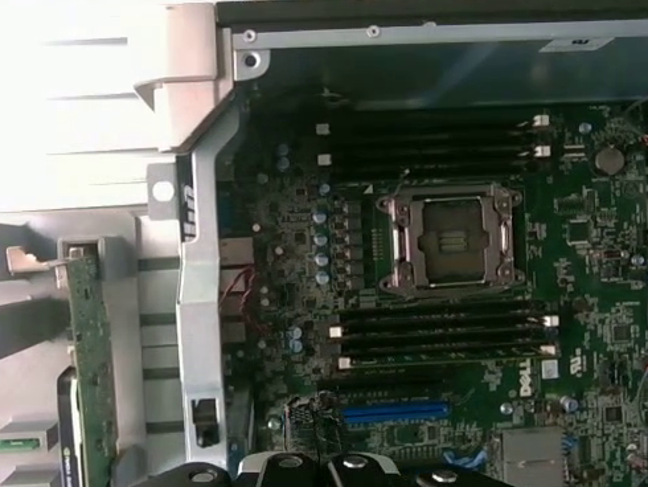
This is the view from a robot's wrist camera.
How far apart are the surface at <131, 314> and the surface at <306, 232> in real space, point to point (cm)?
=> About 13.8 centimeters, straight-line.
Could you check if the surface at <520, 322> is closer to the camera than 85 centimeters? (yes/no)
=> yes
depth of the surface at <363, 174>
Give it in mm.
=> 362 millimeters or so.
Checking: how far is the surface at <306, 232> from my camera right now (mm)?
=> The depth is 359 millimeters.
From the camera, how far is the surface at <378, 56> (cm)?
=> The camera is 24.5 centimeters from the surface at <378, 56>.
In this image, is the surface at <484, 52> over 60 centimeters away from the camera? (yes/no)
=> no
